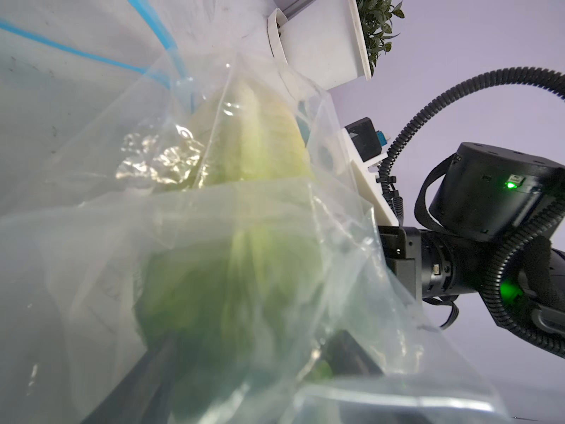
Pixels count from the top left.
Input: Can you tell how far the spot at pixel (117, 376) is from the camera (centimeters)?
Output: 9.7
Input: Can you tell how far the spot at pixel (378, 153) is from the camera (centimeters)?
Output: 21.1
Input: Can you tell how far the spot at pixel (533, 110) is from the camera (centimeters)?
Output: 49.6
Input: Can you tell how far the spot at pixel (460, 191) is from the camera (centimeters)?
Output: 19.7
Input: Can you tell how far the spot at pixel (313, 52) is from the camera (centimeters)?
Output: 41.9
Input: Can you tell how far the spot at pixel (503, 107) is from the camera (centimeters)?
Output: 50.9
